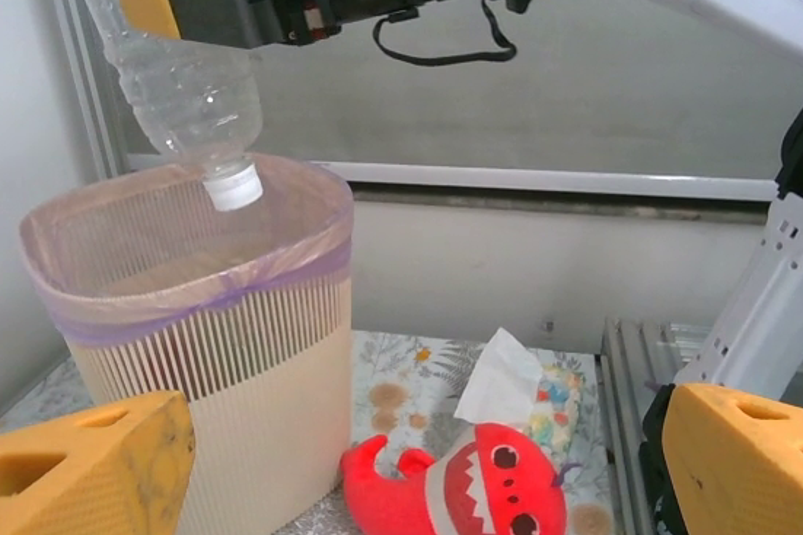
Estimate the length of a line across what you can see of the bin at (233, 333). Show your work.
Physical size: about 36.6 cm
Edge pixels: (157, 168), (321, 495)
Size in the image = sqrt((321 - 157)^2 + (495 - 168)^2) = 366 px
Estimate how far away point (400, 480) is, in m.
0.53
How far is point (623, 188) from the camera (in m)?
0.77
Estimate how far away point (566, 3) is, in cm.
69.9
